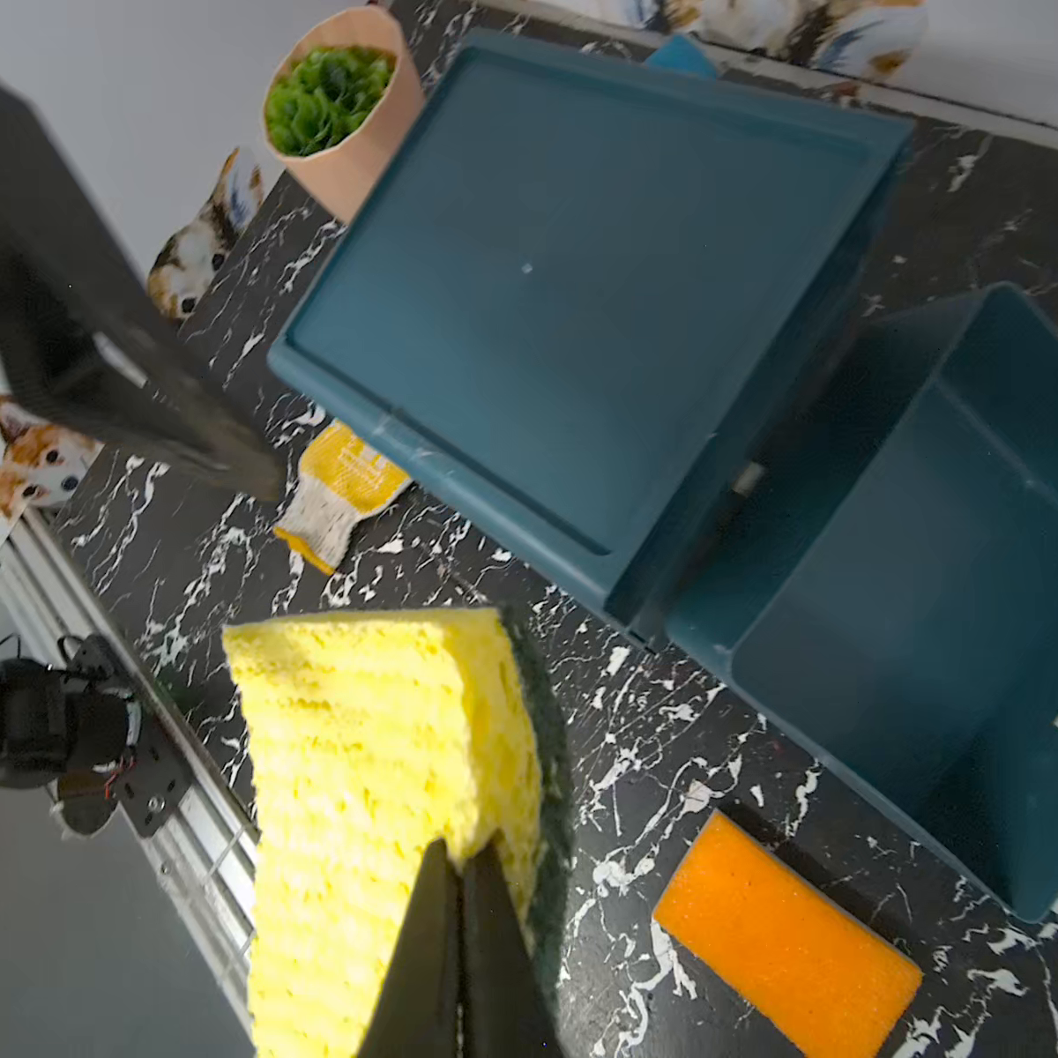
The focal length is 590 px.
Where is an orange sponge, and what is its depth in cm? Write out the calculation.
Location: (816, 972)
Endpoints: (745, 997), (824, 896)
Apparent size = sqrt((824 - 745)**2 + (997 - 896)**2) = 128 px
True size ~ 6.8 cm
Distance = focal length * true size / apparent size = 590 * 6.8 / 128 = 31.3 cm
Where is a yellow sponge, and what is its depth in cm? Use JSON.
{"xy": [393, 747], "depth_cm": 9.5}
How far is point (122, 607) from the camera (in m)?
0.621
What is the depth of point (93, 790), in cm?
52.5
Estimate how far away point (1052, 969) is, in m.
0.301
